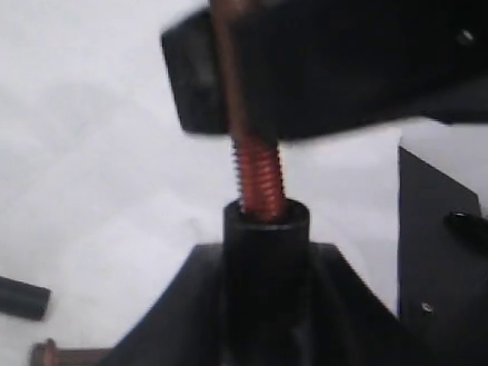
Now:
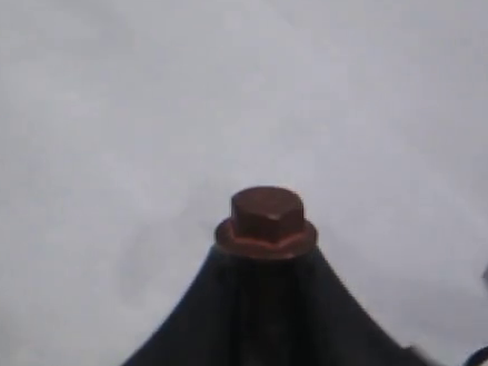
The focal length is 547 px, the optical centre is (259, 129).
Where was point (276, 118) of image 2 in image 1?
[117, 46]
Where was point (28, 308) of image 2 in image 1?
out of view
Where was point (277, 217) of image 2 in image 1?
moved
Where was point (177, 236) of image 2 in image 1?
[23, 148]
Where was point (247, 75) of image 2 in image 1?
[80, 11]
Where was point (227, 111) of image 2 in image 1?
[63, 42]
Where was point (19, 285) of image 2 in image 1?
out of view
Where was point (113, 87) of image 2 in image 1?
out of view
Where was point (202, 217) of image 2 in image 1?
[49, 131]
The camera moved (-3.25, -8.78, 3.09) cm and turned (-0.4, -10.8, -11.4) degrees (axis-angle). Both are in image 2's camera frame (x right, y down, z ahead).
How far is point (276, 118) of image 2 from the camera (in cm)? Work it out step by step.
In image 1: (117, 46)
Lens distortion: small
With the camera's turn undone = (117, 46) rotated by (0.4, 10.8, 11.4) degrees = (241, 29)
Shift in y = 29 - 118 = -89 px
Pixels from centre = 29 - 129 = -100 px
Depth = (focal length · move down - pixels from centre · move ahead) / shift = (547 · (-8.78) - (-100) · 3.09) / (-89) = (-4802.66 - (-309)) / (-89) = -4493.66 / (-89) = 50.5 cm
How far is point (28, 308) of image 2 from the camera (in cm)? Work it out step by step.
In image 1: out of view, so can't triangulate
Depth by eye ≈ 30.0 cm
